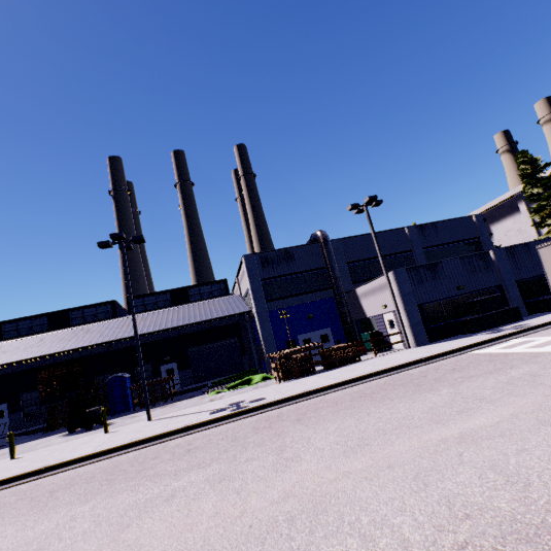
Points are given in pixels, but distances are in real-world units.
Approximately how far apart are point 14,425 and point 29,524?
2793cm

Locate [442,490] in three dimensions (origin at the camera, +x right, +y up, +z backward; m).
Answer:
(2.42, -3.13, -4.73)

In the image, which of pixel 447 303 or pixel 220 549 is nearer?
pixel 220 549

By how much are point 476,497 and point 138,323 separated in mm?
29060

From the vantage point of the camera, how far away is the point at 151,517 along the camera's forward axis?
20.4 ft

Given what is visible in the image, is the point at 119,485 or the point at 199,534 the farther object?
the point at 119,485

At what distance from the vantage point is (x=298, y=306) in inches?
1102

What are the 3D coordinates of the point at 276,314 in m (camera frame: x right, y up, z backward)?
(0.10, -3.31, -27.48)

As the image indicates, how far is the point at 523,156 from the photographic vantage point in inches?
1208

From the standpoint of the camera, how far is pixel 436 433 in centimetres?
689

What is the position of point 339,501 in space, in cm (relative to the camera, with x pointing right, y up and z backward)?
(101, -355, -515)

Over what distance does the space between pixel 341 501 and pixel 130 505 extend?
15.8ft

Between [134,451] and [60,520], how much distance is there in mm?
5005

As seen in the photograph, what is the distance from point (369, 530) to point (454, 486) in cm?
151

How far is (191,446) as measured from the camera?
10.8 m

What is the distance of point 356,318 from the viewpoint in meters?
27.9

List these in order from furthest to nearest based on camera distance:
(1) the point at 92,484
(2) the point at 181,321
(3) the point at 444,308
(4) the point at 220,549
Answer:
1. (2) the point at 181,321
2. (3) the point at 444,308
3. (1) the point at 92,484
4. (4) the point at 220,549

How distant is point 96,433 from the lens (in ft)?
60.0

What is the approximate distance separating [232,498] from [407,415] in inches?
192

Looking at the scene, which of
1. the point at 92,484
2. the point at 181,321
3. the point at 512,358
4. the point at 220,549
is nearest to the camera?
the point at 220,549

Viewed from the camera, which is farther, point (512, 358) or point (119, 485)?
point (512, 358)

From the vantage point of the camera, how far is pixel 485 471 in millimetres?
4966

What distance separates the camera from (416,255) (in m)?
31.1
